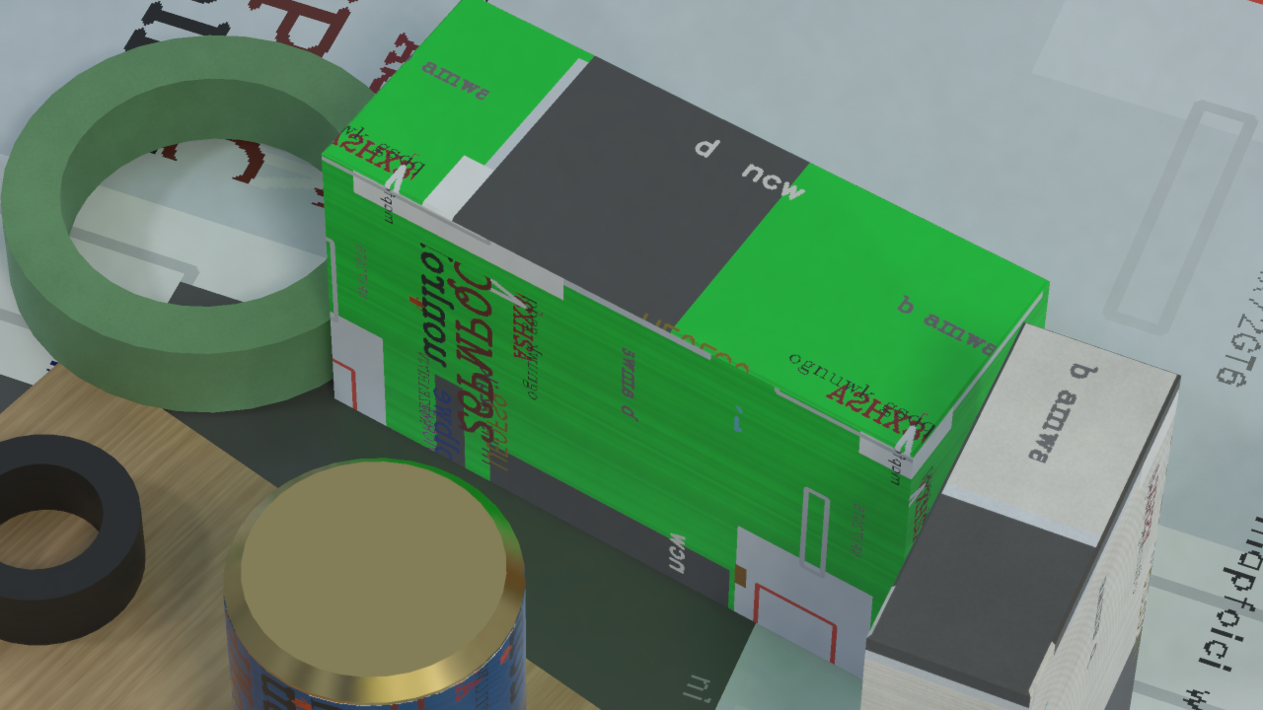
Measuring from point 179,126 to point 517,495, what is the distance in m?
0.15

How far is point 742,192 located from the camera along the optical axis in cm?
123.3

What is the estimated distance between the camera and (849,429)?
1.19 meters

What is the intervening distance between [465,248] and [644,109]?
0.186 feet

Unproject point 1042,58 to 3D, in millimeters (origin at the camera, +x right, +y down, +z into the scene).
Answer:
(110, -79, 1390)

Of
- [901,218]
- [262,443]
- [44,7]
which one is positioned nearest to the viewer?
[901,218]

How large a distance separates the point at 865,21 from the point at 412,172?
0.669ft

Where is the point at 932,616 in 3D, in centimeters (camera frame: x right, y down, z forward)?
(6.2, 5.4, 107.2)

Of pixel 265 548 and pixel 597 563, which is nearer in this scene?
pixel 265 548

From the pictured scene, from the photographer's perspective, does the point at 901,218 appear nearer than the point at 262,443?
Yes

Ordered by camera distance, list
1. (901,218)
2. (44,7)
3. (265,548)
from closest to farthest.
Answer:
1. (265,548)
2. (901,218)
3. (44,7)

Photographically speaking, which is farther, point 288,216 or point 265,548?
point 288,216

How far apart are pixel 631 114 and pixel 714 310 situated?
0.06 meters

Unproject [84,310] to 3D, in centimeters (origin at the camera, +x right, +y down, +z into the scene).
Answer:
(-13.7, -1.1, 130.1)

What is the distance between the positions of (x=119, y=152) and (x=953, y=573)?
356 millimetres

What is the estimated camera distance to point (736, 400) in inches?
47.68

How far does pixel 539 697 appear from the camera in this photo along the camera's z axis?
1.26 meters

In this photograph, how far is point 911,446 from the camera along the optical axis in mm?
1187

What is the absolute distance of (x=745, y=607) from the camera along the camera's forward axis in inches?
50.07

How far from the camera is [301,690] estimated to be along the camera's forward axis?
3.666 feet

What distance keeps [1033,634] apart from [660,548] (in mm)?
220

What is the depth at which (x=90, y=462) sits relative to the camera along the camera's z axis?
127.7cm

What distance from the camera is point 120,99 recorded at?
52.91 inches
